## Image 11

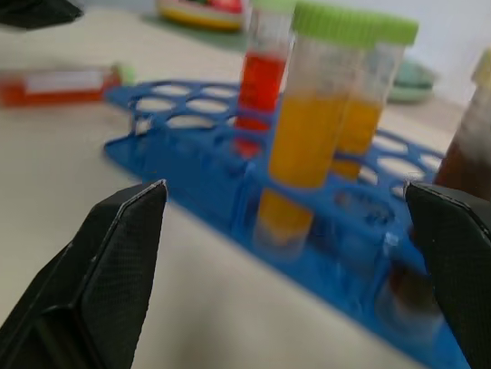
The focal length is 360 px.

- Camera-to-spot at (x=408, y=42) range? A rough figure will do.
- I'd estimate 19 centimeters.
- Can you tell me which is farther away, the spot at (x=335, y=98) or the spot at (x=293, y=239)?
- I'd go with the spot at (x=293, y=239).
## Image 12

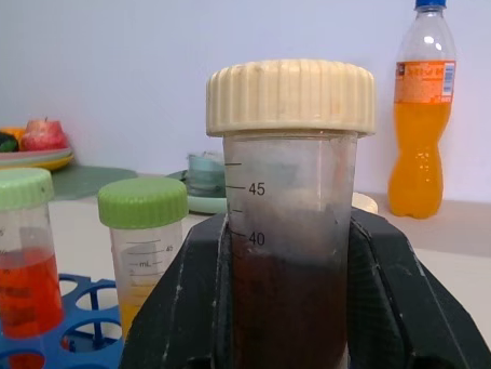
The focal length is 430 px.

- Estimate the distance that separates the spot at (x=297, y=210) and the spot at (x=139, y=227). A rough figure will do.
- Around 10 centimeters, point to point.
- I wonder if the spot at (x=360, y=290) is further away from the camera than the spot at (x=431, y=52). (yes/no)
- No
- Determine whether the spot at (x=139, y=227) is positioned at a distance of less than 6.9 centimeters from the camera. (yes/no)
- No
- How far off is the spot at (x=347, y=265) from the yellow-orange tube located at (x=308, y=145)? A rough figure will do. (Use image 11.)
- The distance is about 6 centimeters.
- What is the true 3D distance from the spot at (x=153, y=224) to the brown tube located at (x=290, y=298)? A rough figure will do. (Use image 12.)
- Looks like 10 centimeters.
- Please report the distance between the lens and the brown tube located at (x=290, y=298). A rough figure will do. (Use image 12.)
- Estimated at 8 centimeters.
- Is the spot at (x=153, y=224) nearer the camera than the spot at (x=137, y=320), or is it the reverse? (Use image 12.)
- The spot at (x=137, y=320) is nearer the lens.
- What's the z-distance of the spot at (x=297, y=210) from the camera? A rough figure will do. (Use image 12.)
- The spot at (x=297, y=210) sits about 8 centimeters away.
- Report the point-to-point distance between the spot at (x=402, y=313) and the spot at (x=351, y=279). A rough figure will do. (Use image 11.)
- Somewhere around 3 centimeters.
